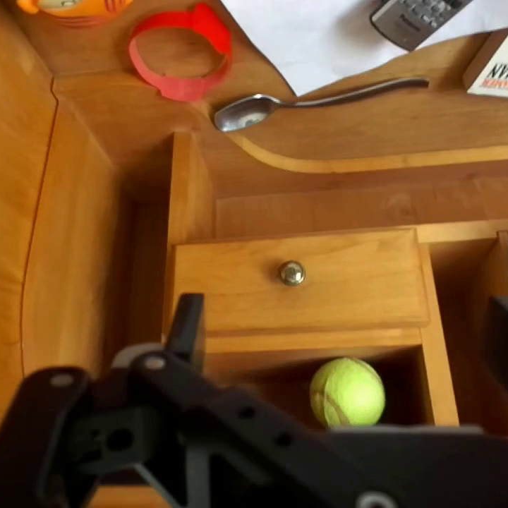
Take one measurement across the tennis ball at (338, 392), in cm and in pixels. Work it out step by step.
True span ≈ 5.8 cm
Edge pixels: (310, 394), (383, 390)
Span in pixels = sqrt((383 - 310)^2 + (394 - 390)^2) = 73 px
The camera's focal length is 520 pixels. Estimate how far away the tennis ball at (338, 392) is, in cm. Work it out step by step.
Depth = focal length * true span / span in pixels = 520 * 5.8 / 73 = 41.3 cm
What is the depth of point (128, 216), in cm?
61.4
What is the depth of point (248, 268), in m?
0.43
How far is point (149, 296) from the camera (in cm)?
60.4
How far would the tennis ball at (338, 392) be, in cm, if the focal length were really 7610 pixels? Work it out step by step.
Depth = focal length * true span / span in pixels = 7610 * 5.8 / 73 = 604.6 cm
